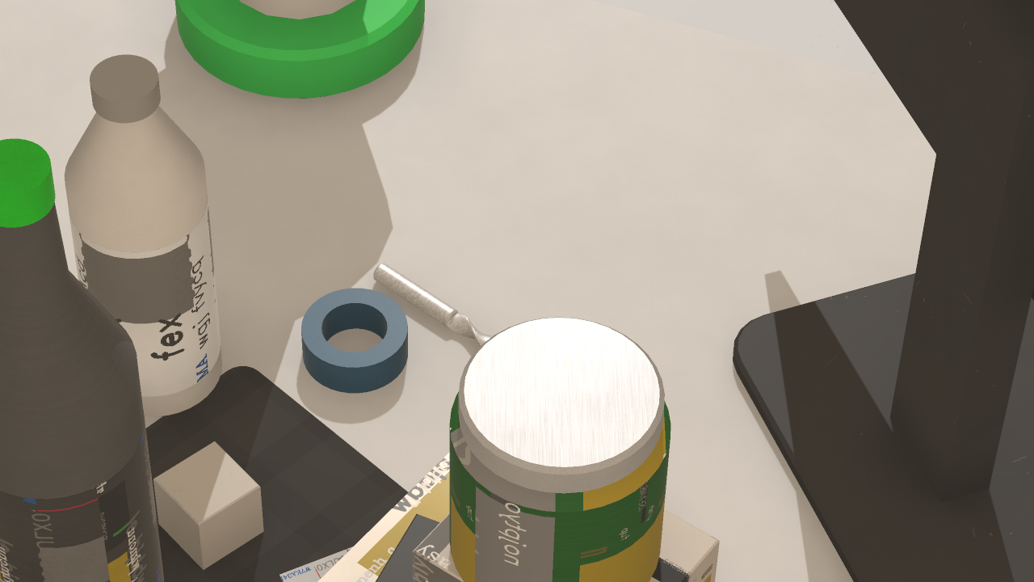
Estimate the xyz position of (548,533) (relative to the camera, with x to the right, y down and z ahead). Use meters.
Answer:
(0.012, 0.091, 1.086)

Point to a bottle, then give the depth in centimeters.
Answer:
(147, 234), 129.2 centimeters

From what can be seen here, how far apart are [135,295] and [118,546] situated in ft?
0.523

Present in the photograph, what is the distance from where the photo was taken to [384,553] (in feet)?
4.207

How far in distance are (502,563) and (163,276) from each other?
281 mm

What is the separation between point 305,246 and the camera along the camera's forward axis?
1.463m

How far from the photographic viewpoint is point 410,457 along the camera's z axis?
137.2 cm

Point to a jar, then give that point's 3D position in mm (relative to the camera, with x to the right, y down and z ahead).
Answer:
[558, 457], at (15, 61, 1068)

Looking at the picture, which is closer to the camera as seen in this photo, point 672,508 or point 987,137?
point 987,137

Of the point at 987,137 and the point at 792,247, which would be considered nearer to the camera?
the point at 987,137

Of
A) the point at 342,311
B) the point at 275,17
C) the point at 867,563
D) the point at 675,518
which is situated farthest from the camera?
the point at 275,17

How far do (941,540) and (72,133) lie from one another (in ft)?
1.663

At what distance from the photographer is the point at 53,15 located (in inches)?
62.05

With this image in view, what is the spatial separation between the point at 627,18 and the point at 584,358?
51.4 cm

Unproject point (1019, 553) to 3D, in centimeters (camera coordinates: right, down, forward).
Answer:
(23.1, 12.1, 132.7)

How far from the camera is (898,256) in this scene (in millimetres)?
1466

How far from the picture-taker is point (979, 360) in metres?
1.274

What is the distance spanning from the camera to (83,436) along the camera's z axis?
1139mm

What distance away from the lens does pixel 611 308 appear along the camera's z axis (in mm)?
1438
